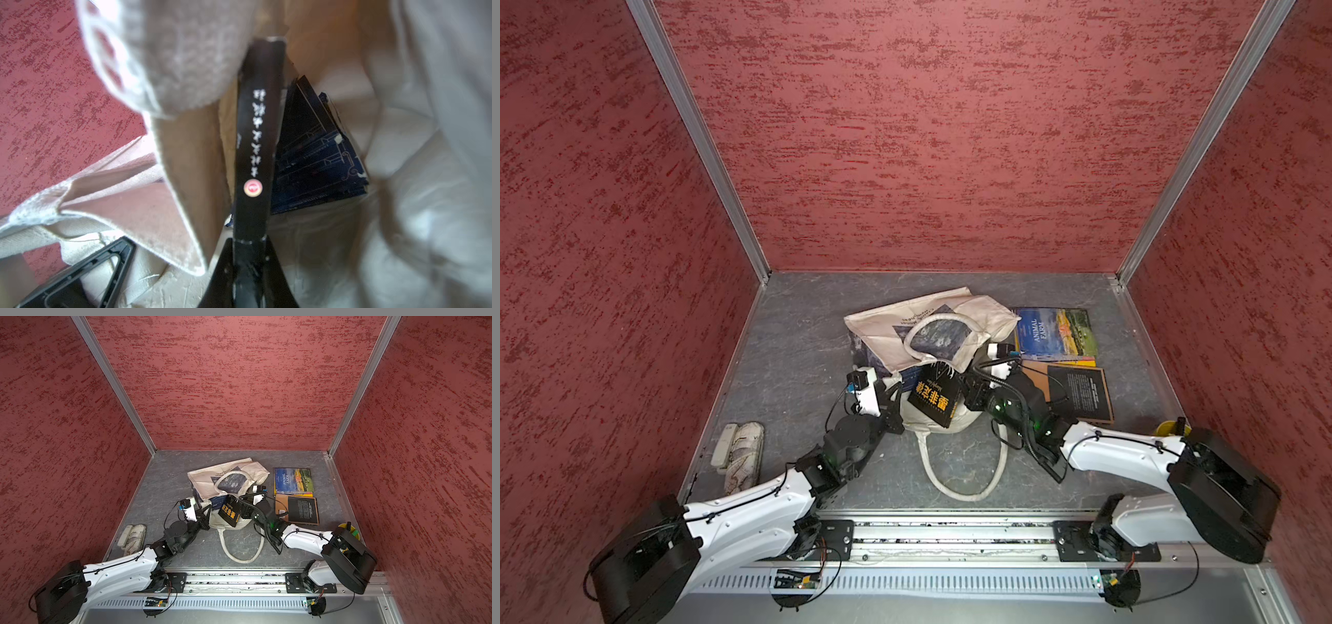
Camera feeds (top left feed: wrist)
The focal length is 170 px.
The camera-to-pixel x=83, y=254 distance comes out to 6.1 inches.
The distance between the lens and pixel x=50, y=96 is 18.9 inches.
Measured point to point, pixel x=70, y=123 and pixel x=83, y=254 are 20.8 inches apart.
